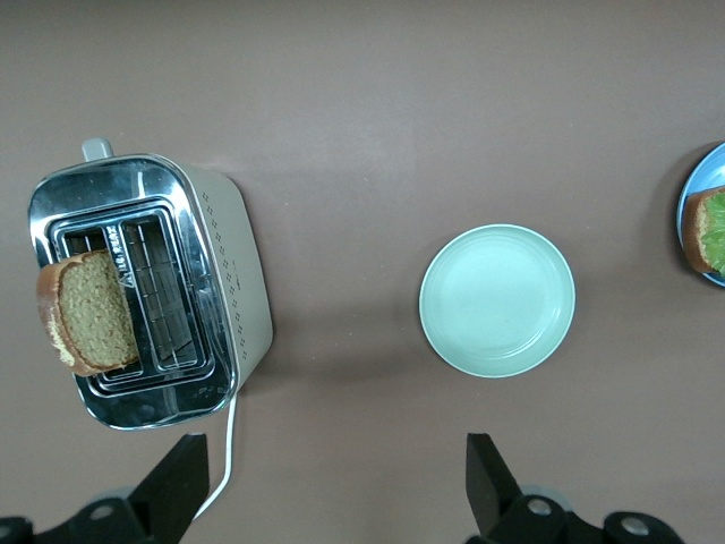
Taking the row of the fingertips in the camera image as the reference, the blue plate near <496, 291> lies above it.
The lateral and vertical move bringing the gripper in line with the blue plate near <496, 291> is 17.9 cm to the right and 0.7 cm up.
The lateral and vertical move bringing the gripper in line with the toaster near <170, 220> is 16.1 cm to the left and 9.2 cm up.
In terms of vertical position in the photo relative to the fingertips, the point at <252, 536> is further down.
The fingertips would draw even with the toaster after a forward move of 22.7 cm.
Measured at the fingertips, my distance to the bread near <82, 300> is 31.3 cm.
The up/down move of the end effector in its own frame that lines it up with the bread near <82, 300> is 2.4 cm up.
